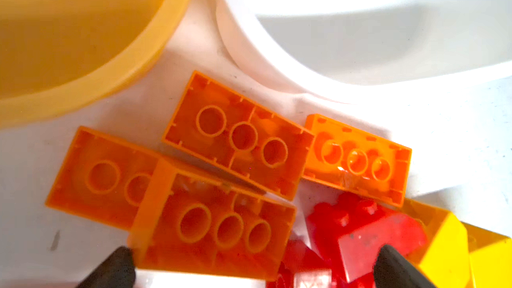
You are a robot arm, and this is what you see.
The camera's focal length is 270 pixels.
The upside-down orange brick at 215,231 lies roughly 1.8cm from the fingertips.
